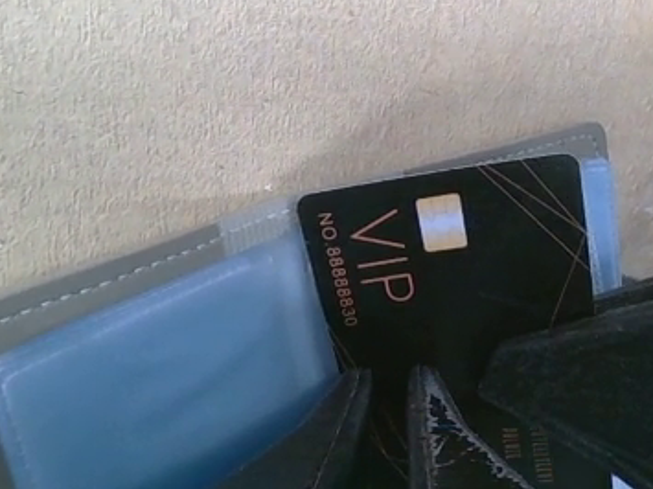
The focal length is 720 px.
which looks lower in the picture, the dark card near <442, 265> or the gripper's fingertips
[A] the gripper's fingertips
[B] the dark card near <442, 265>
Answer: [A]
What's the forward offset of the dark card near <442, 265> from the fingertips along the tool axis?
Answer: 1.2 cm
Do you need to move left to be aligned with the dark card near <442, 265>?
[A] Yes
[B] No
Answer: [B]
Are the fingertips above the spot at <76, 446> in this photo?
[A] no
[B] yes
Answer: [B]
